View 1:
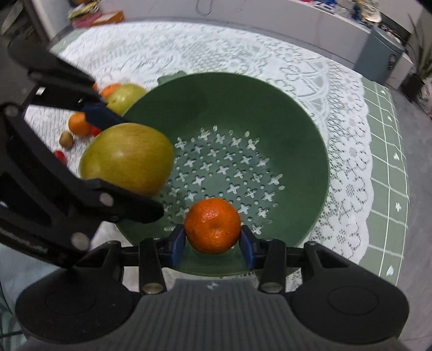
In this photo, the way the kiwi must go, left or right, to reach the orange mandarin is right.
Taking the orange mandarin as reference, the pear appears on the left side in the photo.
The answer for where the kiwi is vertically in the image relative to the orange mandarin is up.
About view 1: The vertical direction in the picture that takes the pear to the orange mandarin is down.
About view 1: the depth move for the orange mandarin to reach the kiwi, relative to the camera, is farther
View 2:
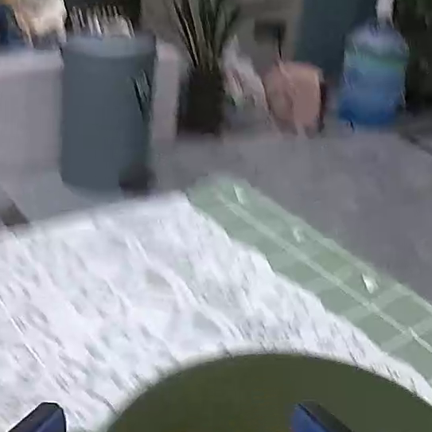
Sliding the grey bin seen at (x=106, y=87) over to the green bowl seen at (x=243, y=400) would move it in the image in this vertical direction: down.
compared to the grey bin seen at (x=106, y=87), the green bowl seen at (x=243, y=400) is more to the right in this shot.
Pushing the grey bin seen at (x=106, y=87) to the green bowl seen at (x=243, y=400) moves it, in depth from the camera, closer
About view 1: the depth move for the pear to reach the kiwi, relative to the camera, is farther
